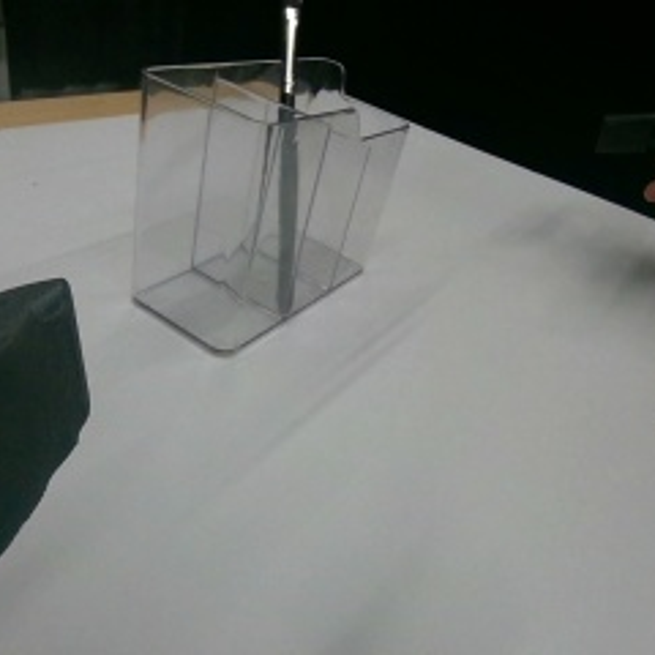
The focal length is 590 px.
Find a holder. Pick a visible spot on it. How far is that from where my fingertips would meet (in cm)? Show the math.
Where the fingertips would meet: pixel (388, 338), depth ≈ 11.2 cm
Holder: pixel (266, 173), depth ≈ 21.0 cm
Forward = object depth − fingertip depth = 21.0 − 11.2 = 9.8 cm
Right of the fingertips ≈ -3.5 cm
Down from the fingertips ≈ -5.7 cm
Distance = √(forward² + right² + down²) = √(9.8² + (-3.5)² + (-5.7)²) = 11.9 cm
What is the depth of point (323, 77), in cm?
30.5
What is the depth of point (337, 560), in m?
0.186
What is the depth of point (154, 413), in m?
0.218
